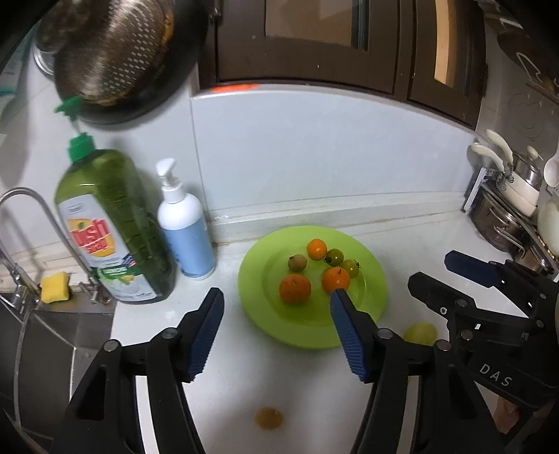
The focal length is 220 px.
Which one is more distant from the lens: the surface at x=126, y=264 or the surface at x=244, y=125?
surface at x=244, y=125
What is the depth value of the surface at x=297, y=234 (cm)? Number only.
37.2
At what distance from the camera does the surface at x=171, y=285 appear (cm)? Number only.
29.3
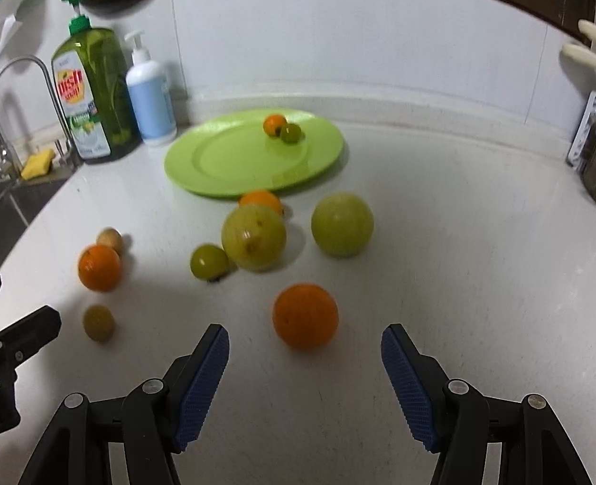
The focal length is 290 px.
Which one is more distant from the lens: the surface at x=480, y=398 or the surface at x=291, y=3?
surface at x=291, y=3
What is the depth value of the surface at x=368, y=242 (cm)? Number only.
22.3
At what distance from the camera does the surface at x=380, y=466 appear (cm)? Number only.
12.5
